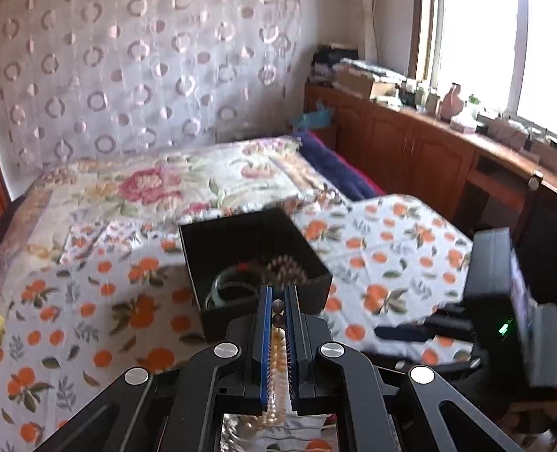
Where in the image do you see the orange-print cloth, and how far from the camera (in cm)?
(101,325), 25.2 cm

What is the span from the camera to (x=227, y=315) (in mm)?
235

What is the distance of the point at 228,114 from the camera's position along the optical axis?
6.618 ft

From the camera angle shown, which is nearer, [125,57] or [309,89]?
[125,57]

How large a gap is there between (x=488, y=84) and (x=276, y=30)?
1513 mm

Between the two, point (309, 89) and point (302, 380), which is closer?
point (302, 380)

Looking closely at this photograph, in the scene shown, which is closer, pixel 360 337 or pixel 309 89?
pixel 360 337

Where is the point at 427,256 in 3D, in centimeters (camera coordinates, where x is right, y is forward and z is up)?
(21.2, 37.1, -4.5)

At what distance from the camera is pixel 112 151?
176.7 cm

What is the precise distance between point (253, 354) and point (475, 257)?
0.492ft

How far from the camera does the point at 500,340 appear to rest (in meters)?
0.12

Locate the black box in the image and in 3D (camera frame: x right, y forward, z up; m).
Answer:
(241, 241), at (-0.044, 0.345, -0.019)

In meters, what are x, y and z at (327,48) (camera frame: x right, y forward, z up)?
(0.378, 1.896, 1.369)

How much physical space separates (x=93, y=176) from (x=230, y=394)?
1319mm

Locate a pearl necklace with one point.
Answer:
(276, 365)

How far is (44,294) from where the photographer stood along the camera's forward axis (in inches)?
10.65

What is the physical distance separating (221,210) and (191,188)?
19.7 centimetres

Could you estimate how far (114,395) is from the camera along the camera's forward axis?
0.172ft

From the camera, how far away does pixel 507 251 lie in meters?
0.14

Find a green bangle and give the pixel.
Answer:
[225,282]

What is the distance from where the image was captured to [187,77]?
174.3 cm
